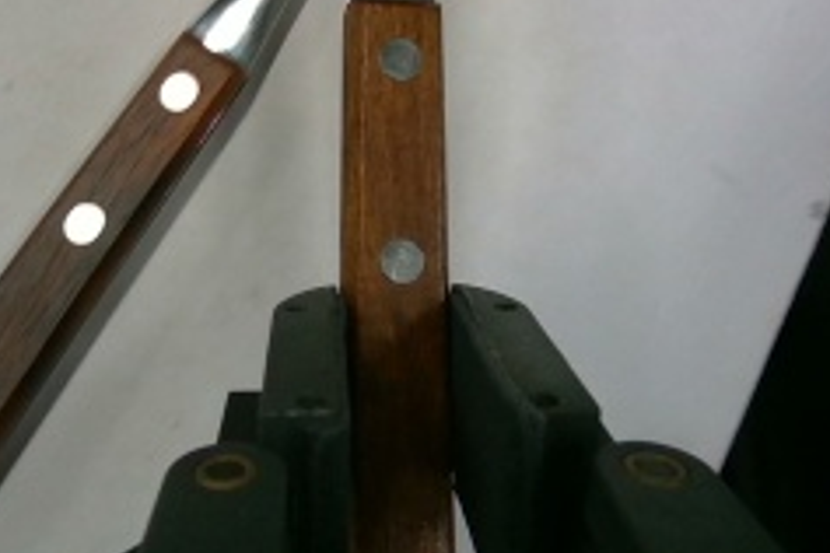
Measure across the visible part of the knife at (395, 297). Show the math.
True size ≈ 1.2 cm
Opposite edges: (344, 297), (446, 297)
Apparent size = 446 - 344 = 102 px
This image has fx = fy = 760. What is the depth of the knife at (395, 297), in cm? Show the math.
Distance from the camera = focal length × true size / apparent size = 760 × 1.2 / 102 = 8.9 cm
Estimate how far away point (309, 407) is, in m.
0.072
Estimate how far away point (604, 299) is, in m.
0.138
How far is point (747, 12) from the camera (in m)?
0.147
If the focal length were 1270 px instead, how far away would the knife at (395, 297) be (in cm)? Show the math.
Distance from the camera = focal length × true size / apparent size = 1270 × 1.2 / 102 = 14.9 cm
